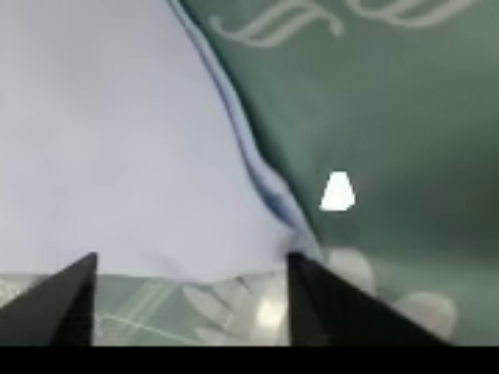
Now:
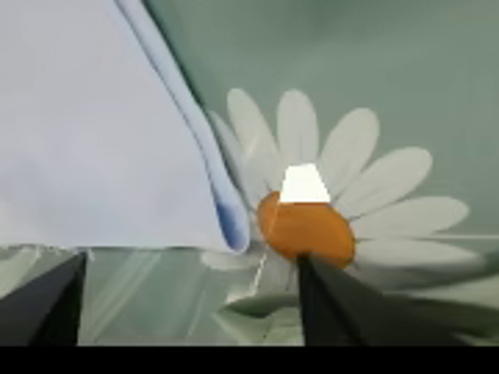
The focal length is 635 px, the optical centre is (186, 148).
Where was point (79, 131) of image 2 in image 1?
[87, 213]
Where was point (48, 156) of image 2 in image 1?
[53, 227]
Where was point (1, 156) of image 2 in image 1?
[4, 213]
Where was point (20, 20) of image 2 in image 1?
[32, 89]
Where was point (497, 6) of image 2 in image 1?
out of view
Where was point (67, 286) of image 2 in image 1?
on the gripper
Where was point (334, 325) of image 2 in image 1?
on the gripper
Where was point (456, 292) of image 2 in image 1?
out of view
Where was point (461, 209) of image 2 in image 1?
out of view
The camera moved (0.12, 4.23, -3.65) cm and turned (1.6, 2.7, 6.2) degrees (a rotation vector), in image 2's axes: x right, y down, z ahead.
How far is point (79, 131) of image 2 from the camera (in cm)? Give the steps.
In image 1: (87, 213)
Lens distortion: small
Without the rotation = (87, 213) rotated by (-1.6, -2.7, -6.2) degrees = (64, 244)
Shift in y = 244 − 131 = 113 px
Pixels from centre = 244 − 148 = 96 px
Depth = (focal length × move down − pixels from centre × move ahead) / shift = (635 × 4.23 − 96 × (-3.65)) / 113 = (2686.05 − (-350.4)) / 113 = 3036.45 / 113 = 26.9 cm
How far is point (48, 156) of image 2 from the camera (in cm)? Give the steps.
In image 1: (53, 227)
Lens distortion: small
Without the rotation = (53, 227) rotated by (-1.6, -2.7, -6.2) degrees = (31, 262)
Shift in y = 262 − 156 = 106 px
Pixels from centre = 262 − 148 = 114 px
Depth = (focal length × move down − pixels from centre × move ahead) / shift = (635 × 4.23 − 114 × (-3.65)) / 106 = (2686.05 − (-416.1)) / 106 = 3102.15 / 106 = 29.3 cm
